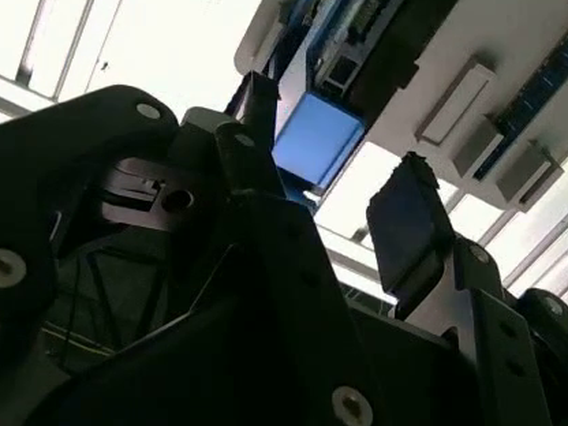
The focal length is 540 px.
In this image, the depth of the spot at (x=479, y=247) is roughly 12 centimetres.
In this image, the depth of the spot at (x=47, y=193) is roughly 8 centimetres.
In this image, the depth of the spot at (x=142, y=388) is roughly 7 centimetres.
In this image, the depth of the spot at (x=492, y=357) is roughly 8 centimetres.
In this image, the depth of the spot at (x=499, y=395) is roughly 8 centimetres.
